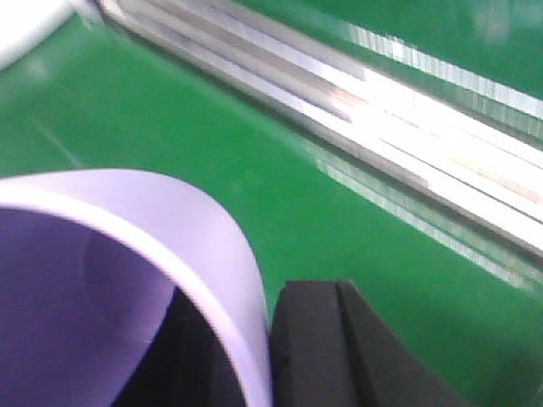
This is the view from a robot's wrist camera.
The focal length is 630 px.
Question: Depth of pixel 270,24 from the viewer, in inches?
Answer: 20.9 inches.

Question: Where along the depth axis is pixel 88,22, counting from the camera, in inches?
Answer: 22.4 inches.

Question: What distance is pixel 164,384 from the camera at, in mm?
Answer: 88 millimetres.

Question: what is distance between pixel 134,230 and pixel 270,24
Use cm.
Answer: 47.1 centimetres.

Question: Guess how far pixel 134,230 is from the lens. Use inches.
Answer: 3.4 inches.

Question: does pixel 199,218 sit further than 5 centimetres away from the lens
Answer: Yes.

